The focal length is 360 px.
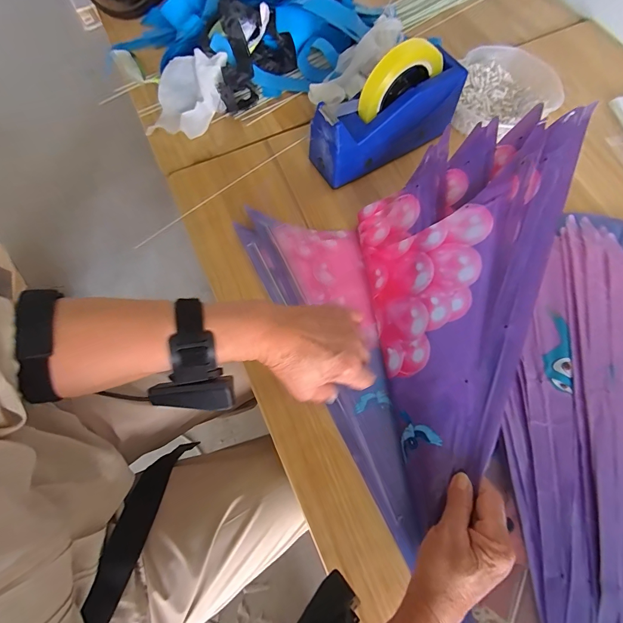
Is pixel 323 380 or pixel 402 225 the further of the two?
pixel 402 225

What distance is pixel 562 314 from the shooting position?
0.403m

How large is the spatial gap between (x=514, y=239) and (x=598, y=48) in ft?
1.690

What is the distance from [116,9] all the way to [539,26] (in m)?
0.769

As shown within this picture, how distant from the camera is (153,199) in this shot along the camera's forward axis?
1255mm

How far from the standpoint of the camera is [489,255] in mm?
359

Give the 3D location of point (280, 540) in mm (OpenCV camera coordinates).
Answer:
(-33, 243, 381)

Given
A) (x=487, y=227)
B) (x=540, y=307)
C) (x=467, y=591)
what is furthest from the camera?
(x=540, y=307)

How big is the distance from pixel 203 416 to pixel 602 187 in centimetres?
62.8

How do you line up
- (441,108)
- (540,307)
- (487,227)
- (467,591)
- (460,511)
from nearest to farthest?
(467,591)
(460,511)
(487,227)
(540,307)
(441,108)

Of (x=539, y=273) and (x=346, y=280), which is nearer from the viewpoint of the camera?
(x=539, y=273)

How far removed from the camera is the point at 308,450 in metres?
0.380

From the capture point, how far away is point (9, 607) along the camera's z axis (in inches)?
7.06

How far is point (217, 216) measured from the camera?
49.1 centimetres

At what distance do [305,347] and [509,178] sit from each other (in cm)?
26.7

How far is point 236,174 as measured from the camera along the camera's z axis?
519 millimetres

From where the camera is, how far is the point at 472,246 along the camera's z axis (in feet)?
1.202

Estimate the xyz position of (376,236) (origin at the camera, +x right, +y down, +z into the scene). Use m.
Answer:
(0.080, -0.092, 0.436)

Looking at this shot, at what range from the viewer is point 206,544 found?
349mm

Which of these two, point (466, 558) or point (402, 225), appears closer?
point (466, 558)

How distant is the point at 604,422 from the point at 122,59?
86.0cm

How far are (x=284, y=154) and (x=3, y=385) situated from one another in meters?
0.444

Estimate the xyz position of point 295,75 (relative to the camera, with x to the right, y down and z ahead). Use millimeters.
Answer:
(-26, -389, 590)
